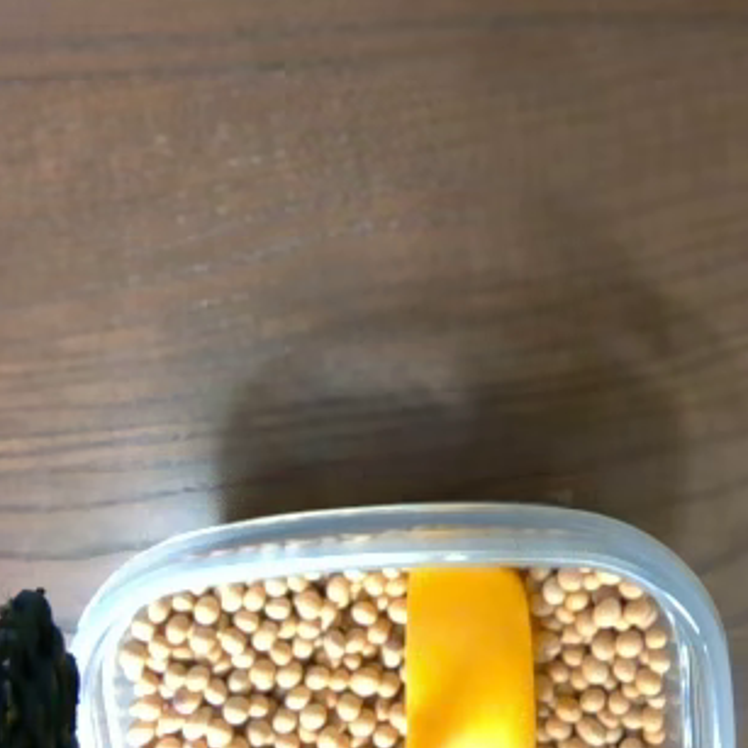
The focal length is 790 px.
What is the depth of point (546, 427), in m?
0.25
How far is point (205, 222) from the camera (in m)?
0.24
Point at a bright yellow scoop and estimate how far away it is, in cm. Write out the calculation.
Pixel: (471, 632)
Edges: (408, 684), (532, 684)
Size in the image = 532 - 408 = 124 px
Actual size ≈ 3.0 cm
Distance from the camera = focal length × actual size / size in the image = 790 × 3.0 / 124 = 19.1 cm
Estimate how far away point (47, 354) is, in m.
0.25
